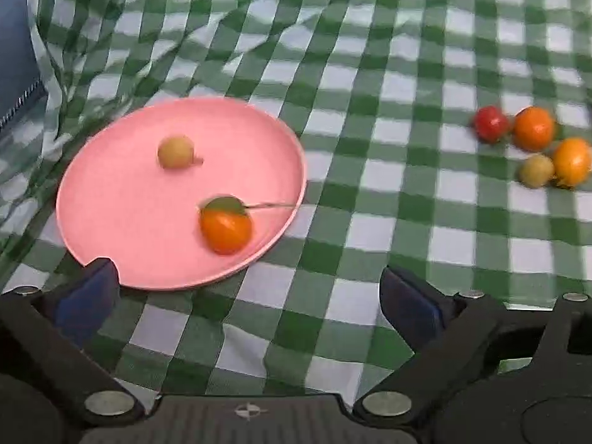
Prompt: Before I do anything, I need to know how wide the pink plate near (130, 210) is. Use centimetres.
Response: 19.9

Prompt: What's the distance to the pink plate near (130, 210) from the camera position in centimetres?
Response: 37.2

Prompt: Between the small yellow fruit near (536, 173) and the pink plate near (130, 210), what's the distance in centimetres?
Response: 33.1

